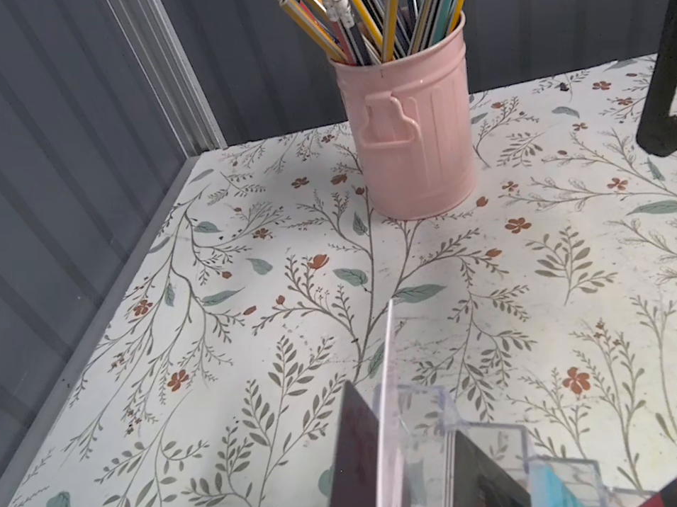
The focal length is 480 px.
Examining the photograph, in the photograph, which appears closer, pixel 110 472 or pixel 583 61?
pixel 110 472

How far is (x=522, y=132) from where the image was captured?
422 mm

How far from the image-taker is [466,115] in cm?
35.0

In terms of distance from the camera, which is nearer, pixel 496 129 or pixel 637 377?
pixel 637 377

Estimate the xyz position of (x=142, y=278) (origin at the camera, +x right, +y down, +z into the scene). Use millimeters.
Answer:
(-165, 22, 421)

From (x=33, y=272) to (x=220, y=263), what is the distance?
13.9cm

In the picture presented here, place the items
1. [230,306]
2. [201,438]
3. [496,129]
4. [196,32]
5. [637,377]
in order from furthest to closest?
[196,32] > [496,129] > [230,306] > [201,438] > [637,377]

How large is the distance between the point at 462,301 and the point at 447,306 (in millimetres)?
10

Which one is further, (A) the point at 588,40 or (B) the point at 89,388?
(A) the point at 588,40

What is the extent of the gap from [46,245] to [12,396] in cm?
11.4

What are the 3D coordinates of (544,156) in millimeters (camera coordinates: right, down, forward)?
(171, -73, 388)

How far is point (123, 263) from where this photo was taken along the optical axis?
48.5 cm

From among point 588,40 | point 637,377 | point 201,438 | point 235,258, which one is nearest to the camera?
point 637,377

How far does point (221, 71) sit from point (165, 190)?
146 mm

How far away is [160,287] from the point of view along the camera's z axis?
405 millimetres

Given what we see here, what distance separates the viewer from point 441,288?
315 mm

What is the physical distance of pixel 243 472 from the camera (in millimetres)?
258

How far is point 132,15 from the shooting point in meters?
0.543

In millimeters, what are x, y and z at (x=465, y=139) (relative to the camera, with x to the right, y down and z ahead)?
(96, -78, 358)

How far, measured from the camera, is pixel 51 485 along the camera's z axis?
0.290 meters

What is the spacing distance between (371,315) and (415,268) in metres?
0.048

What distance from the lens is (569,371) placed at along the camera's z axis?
0.244 meters

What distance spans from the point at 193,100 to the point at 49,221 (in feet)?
0.816
